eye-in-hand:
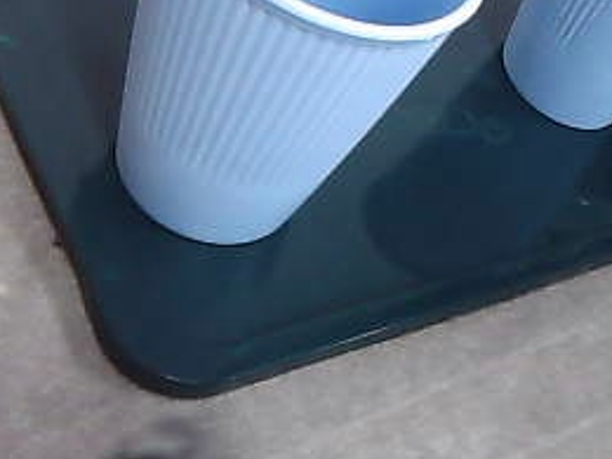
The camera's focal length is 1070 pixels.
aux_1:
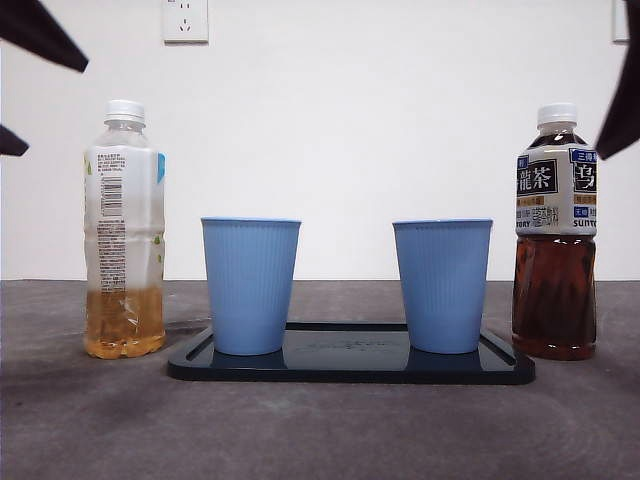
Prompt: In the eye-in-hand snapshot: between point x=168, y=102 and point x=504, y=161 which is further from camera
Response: Point x=504, y=161

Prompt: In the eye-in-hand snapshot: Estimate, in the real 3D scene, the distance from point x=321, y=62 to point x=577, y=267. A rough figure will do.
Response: 16 centimeters

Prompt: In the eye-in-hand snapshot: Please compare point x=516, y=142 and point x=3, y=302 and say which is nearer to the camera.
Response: Point x=3, y=302

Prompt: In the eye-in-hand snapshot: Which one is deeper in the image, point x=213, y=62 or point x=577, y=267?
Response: Point x=577, y=267

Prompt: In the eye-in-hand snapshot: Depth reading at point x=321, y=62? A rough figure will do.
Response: 25 centimeters

